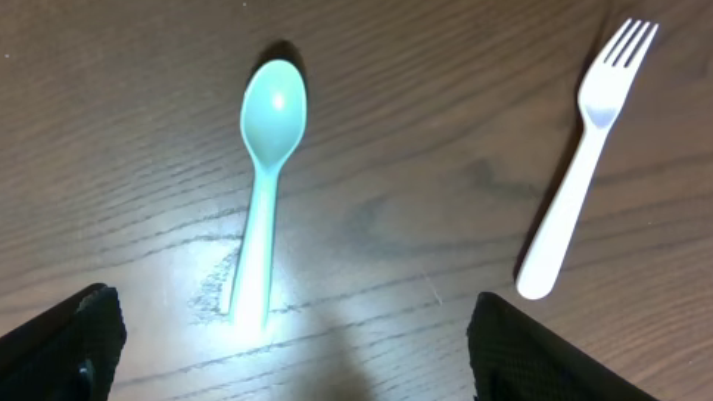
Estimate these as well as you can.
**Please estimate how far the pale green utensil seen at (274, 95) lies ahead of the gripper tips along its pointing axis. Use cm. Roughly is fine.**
15

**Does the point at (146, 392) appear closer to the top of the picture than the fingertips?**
no

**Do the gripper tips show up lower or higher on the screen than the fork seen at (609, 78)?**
lower

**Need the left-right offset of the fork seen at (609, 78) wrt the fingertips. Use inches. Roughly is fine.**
right by 6

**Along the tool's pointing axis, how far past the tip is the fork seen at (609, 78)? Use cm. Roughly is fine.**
17

